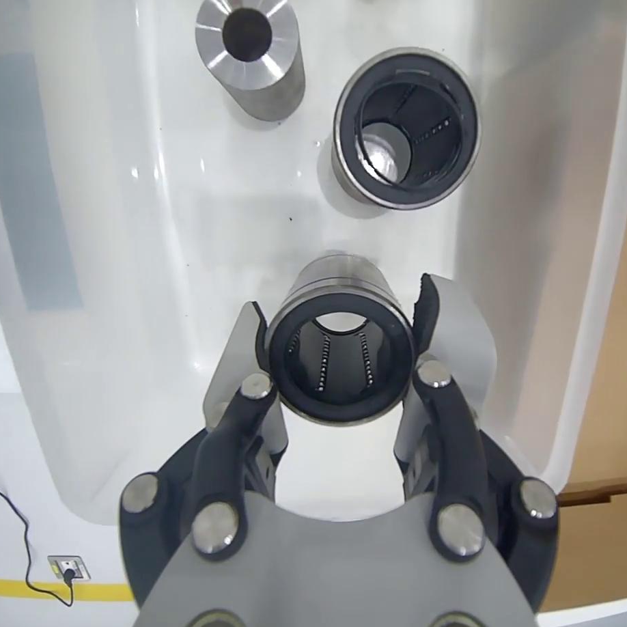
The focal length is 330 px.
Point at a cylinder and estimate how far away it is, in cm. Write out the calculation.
Pixel: (246, 35)
Opposite edges: (200, 57), (300, 44)
Size in the image = √((300 − 200)² + (57 − 44)²) = 101 px
True size ≈ 3.7 cm
Depth = focal length × true size ÷ size in the image = 330 × 3.7 ÷ 101 = 12.1 cm
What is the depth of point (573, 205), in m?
0.108
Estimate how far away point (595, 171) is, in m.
0.098
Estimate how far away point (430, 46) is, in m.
0.162
